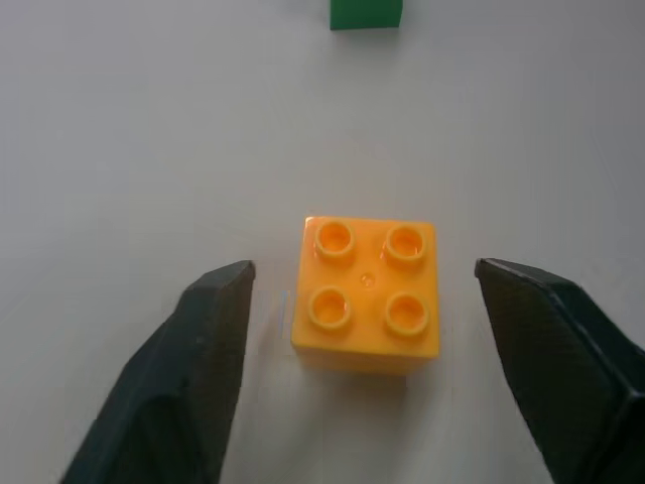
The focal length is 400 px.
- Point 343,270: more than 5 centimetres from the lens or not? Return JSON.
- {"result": true}
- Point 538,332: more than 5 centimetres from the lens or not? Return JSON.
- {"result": true}
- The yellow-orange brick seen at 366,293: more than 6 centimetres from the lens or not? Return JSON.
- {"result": true}
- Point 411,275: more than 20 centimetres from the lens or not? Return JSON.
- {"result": false}
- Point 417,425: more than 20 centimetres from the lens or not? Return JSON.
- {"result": false}
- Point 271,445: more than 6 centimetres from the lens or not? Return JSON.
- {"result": true}
